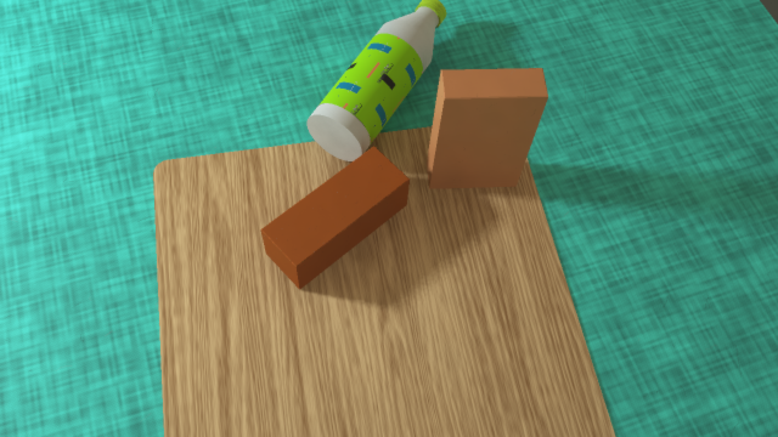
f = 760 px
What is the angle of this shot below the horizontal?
61°
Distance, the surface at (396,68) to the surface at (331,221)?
0.171 metres
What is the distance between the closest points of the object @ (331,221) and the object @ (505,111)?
0.028 metres
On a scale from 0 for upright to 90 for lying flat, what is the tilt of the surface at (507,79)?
90°
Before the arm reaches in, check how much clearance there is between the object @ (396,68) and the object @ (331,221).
0.009 metres
